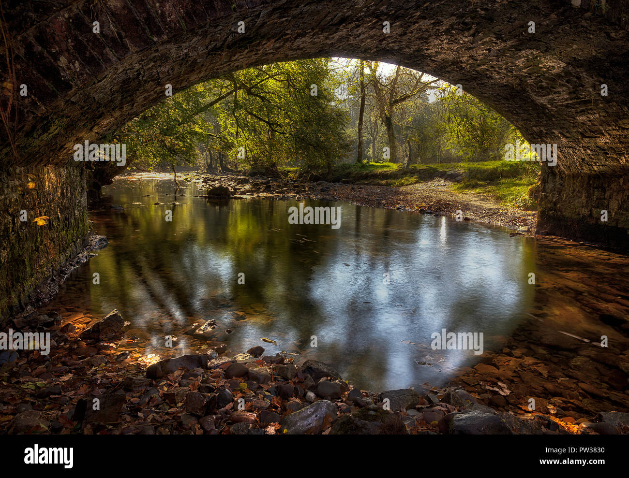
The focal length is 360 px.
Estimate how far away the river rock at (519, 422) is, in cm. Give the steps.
Edges: (495, 413), (542, 428)
Actual size ≈ 39.2 cm
Size in the image = √((542 − 495)² + (428 − 413)²) = 49 px
Distance from the camera = focal length × actual size / size in the image = 360 × 39.2 / 49 = 288.0 cm
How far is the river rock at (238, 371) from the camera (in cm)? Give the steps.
Edges: (225, 370), (248, 370)
Actual size ≈ 23.8 cm
Size in the image = 248 − 225 = 23 px
Distance from the camera = focal length × actual size / size in the image = 360 × 23.8 / 23 = 372.5 cm
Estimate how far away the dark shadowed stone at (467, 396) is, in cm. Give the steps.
Edges: (456, 390), (476, 403)
Actual size ≈ 23.7 cm
Size in the image = √((476 − 456)² + (403 − 390)²) = 24 px
Distance from the camera = focal length × actual size / size in the image = 360 × 23.7 / 24 = 355.5 cm
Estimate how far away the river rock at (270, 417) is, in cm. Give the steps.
Edges: (259, 417), (281, 416)
Actual size ≈ 18.2 cm
Size in the image = √((281 − 259)² + (417 − 416)²) = 22 px
Distance from the camera = focal length × actual size / size in the image = 360 × 18.2 / 22 = 297.8 cm
